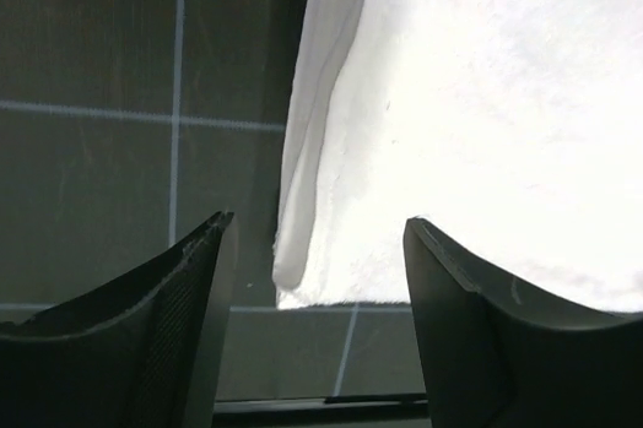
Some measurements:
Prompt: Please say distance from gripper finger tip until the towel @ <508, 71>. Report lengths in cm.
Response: Around 11.1 centimetres, I'd say.

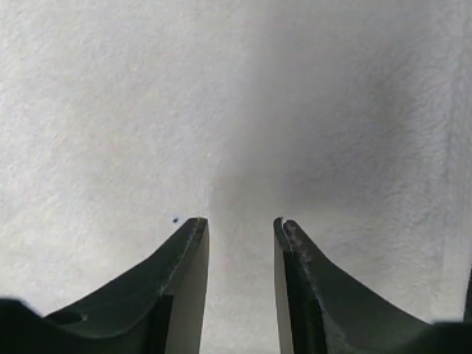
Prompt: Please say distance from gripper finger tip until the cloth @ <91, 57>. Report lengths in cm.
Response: Around 8.4 centimetres, I'd say.

